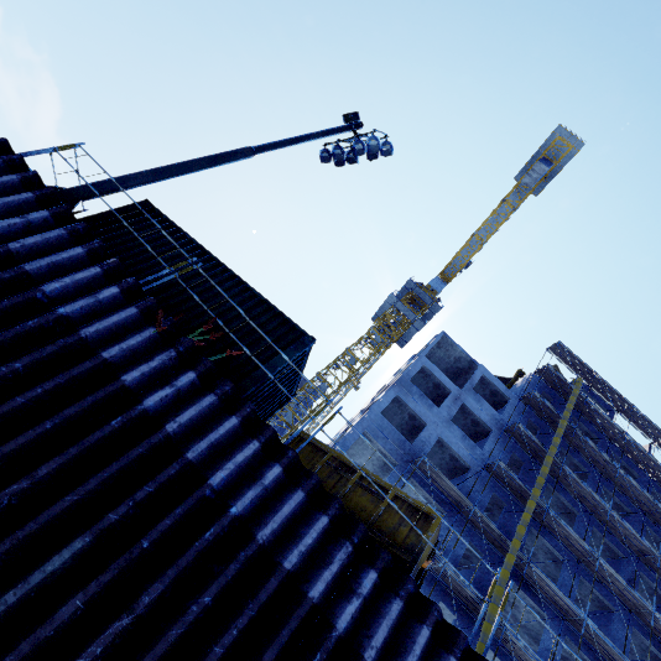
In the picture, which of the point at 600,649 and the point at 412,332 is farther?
the point at 412,332

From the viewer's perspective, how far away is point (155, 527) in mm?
4985

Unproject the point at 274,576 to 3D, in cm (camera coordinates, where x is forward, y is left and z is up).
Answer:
(516, 73, -321)

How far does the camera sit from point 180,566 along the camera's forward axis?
4.86 metres

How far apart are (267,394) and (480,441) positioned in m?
26.6

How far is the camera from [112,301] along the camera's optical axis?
6585mm

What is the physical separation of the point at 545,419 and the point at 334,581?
31120 mm

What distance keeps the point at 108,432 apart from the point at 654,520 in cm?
3869

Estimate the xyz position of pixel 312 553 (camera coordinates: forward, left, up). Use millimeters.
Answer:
(5592, 252, -3169)

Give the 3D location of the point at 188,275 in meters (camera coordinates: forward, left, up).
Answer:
(9.14, 3.26, 1.26)

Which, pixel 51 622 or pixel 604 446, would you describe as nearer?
pixel 51 622

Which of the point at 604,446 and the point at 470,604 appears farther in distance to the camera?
the point at 604,446

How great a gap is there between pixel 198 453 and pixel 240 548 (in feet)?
4.59

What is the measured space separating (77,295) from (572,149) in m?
48.7

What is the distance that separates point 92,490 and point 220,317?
435cm

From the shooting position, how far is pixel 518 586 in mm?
23145

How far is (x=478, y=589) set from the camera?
22.2 meters

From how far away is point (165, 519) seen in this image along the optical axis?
5075 millimetres

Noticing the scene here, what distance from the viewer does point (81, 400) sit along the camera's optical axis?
5.51 metres

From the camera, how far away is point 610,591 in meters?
25.2

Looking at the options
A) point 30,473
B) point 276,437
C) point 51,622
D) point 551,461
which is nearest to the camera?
point 51,622

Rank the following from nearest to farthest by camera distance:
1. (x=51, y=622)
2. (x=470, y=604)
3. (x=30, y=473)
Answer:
1. (x=51, y=622)
2. (x=30, y=473)
3. (x=470, y=604)

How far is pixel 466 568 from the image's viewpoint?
86.8 feet
